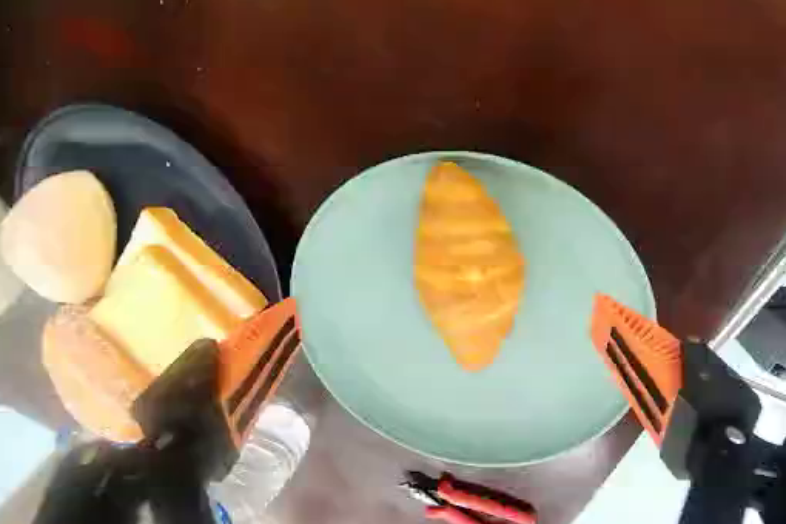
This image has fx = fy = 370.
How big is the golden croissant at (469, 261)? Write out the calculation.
Physical size ≈ 12.1 cm
Edges: (469, 174), (469, 369)
Size in pixels = 369 − 174 = 195 px
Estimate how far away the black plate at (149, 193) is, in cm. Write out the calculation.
Physical size ≈ 21.1 cm
Edges: (32, 130), (273, 261)
Size in pixels = √((273 − 32)² + (261 − 130)²) = 274 px
Depth = focal length × physical size ÷ size in pixels = 370 × 21.1 ÷ 274 = 28.5 cm
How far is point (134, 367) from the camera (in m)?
0.29
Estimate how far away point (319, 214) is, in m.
0.24
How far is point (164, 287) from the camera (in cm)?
26.5
